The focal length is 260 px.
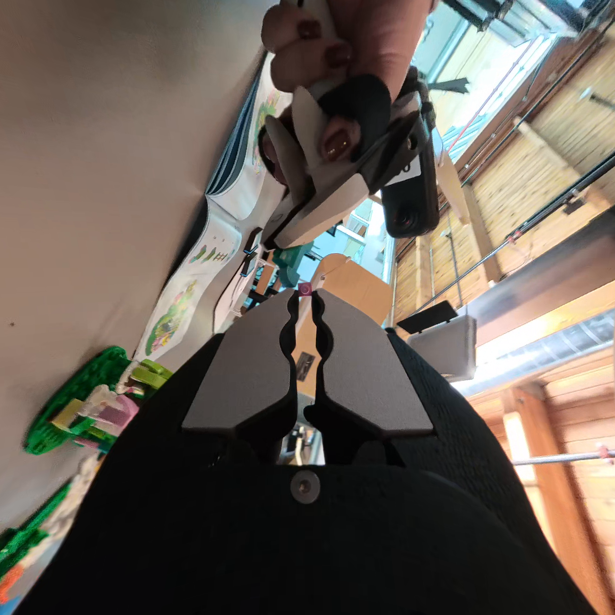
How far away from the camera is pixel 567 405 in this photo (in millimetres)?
2247

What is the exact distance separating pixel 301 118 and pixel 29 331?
0.538ft

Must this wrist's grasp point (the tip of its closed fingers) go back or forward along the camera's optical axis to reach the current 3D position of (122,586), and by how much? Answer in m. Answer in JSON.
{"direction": "back", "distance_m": 0.106}

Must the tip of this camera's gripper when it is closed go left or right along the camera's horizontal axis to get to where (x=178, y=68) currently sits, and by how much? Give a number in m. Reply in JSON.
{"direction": "left", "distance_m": 0.064}

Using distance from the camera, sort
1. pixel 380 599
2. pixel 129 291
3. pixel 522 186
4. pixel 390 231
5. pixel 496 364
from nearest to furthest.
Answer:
pixel 380 599, pixel 129 291, pixel 390 231, pixel 496 364, pixel 522 186

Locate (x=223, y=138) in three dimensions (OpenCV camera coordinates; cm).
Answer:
(-6.8, -13.6, 20.8)

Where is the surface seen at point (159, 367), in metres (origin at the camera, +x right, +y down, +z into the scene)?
(-0.122, 0.049, 0.213)

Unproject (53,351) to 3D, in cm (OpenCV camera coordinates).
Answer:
(-13.9, 2.4, 14.1)

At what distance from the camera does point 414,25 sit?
13.1 centimetres

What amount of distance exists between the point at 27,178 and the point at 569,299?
2.833 m

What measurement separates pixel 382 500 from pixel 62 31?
6.07 inches

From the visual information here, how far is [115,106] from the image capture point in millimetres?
108

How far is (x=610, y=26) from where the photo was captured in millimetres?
3306

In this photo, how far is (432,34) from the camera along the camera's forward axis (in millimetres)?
4274

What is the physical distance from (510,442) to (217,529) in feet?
9.469

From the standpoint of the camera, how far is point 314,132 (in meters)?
0.128

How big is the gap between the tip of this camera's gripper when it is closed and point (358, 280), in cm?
51.1

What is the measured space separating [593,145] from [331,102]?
5.023 m

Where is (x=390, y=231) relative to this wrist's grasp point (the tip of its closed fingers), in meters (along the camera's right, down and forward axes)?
(0.078, -0.063, 0.097)

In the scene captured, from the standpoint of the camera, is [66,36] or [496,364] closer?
[66,36]

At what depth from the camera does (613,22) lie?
10.651 ft

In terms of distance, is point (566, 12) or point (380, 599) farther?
point (566, 12)

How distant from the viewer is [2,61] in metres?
0.071

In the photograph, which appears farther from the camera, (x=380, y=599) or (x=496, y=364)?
(x=496, y=364)

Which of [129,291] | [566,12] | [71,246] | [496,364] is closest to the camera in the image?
[71,246]

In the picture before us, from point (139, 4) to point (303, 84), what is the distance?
7.7 centimetres

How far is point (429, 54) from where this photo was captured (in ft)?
14.696
